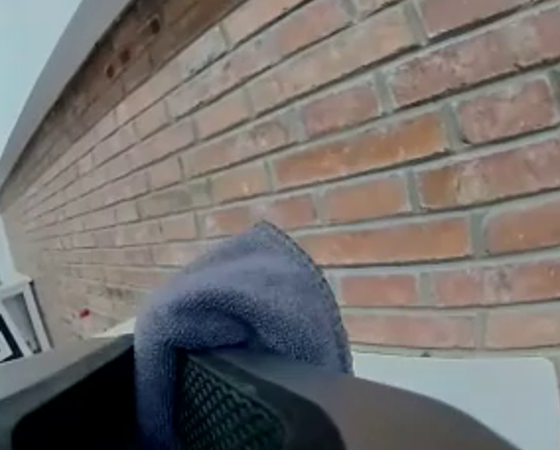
Q1. In this image, which is closer: the surface at <0, 375> or the surface at <231, 81>?
A1. The surface at <0, 375>

Q2. i need the depth for the surface at <304, 233>
A2. 45.5 centimeters

Q3. When you look at this picture and think about how far things are from the camera, which would you say is nearer, the surface at <397, 87> or the surface at <38, 322>?
A3. The surface at <397, 87>

